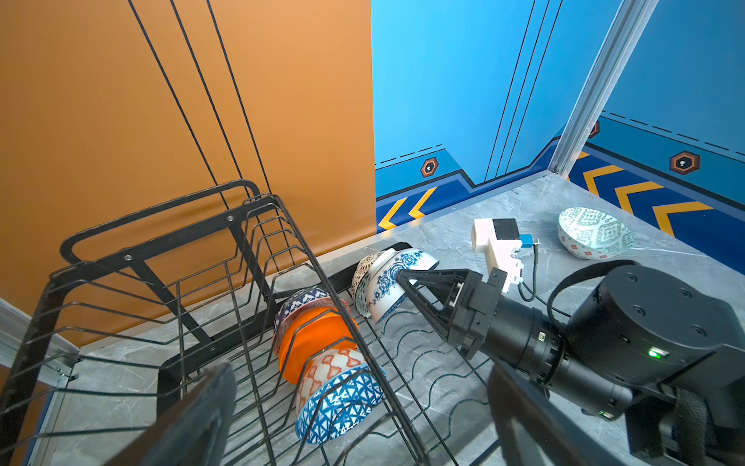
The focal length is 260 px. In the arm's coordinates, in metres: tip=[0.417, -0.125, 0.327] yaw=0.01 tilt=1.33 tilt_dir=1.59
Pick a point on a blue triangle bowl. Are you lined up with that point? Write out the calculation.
Blue triangle bowl: pixel (342, 403)
Where the gripper would land if lowered vertically: below the picture
Offset right in the picture ≈ -0.037 m
Offset up in the picture ≈ 0.083 m
Picture right, in the arm's axes = (cos(yaw), sin(yaw)) = (cos(0.01), sin(0.01)) = (1.000, 0.010)
Picture up, in the arm's axes = (-sin(yaw), cos(yaw)) = (-0.010, 1.000)
Move = offset right × picture right + offset up × picture up = -0.037 × (1.000, 0.010) + 0.083 × (-0.010, 1.000) = (-0.038, 0.083) m
Target = tip + move = (0.417, -0.125) + (-0.038, 0.083) = (0.379, -0.042) m
Length of the move = √((-0.038)² + 0.083²) = 0.091 m
Lined up (within 0.02 m)? 0.091 ≥ 0.02, so no
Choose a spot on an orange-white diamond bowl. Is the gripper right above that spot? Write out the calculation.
Orange-white diamond bowl: pixel (326, 371)
Where the gripper would land if lowered vertically: below the picture
Offset right in the picture ≈ -0.047 m
Offset up in the picture ≈ 0.084 m
Picture right, in the arm's axes = (cos(yaw), sin(yaw)) = (cos(0.01), sin(0.01)) = (1.000, 0.010)
Picture up, in the arm's axes = (-sin(yaw), cos(yaw)) = (-0.010, 1.000)
Move = offset right × picture right + offset up × picture up = -0.047 × (1.000, 0.010) + 0.084 × (-0.010, 1.000) = (-0.048, 0.084) m
Target = tip + move = (0.417, -0.125) + (-0.048, 0.084) = (0.369, -0.041) m
Length of the move = √((-0.048)² + 0.084²) = 0.097 m
Lined up (within 0.02 m)? 0.097 ≥ 0.02, so no
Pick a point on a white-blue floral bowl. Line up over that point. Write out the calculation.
White-blue floral bowl: pixel (387, 282)
Where the gripper would land if lowered vertically: below the picture
Offset right in the picture ≈ 0.026 m
Offset up in the picture ≈ 0.161 m
Picture right, in the arm's axes = (cos(yaw), sin(yaw)) = (cos(0.01), sin(0.01)) = (1.000, 0.010)
Picture up, in the arm's axes = (-sin(yaw), cos(yaw)) = (-0.010, 1.000)
Move = offset right × picture right + offset up × picture up = 0.026 × (1.000, 0.010) + 0.161 × (-0.010, 1.000) = (0.024, 0.161) m
Target = tip + move = (0.417, -0.125) + (0.024, 0.161) = (0.441, 0.036) m
Length of the move = √(0.024² + 0.161²) = 0.163 m
Lined up already (within 0.02 m)? 0.163 ≥ 0.02, so no
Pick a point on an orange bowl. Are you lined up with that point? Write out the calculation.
Orange bowl: pixel (318, 339)
Where the gripper would land if lowered vertically: below the picture
Offset right in the picture ≈ -0.064 m
Offset up in the picture ≈ 0.130 m
Picture right, in the arm's axes = (cos(yaw), sin(yaw)) = (cos(0.01), sin(0.01)) = (1.000, 0.010)
Picture up, in the arm's axes = (-sin(yaw), cos(yaw)) = (-0.010, 1.000)
Move = offset right × picture right + offset up × picture up = -0.064 × (1.000, 0.010) + 0.130 × (-0.010, 1.000) = (-0.065, 0.129) m
Target = tip + move = (0.417, -0.125) + (-0.065, 0.129) = (0.352, 0.004) m
Length of the move = √((-0.065)² + 0.129²) = 0.144 m
Lined up (within 0.02 m)? 0.144 ≥ 0.02, so no
